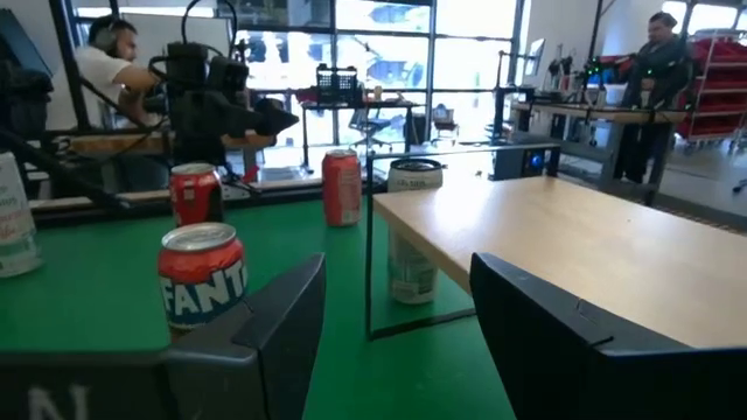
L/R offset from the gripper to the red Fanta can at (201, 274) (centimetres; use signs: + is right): -14.2
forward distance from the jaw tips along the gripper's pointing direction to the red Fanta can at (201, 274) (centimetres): 15.9
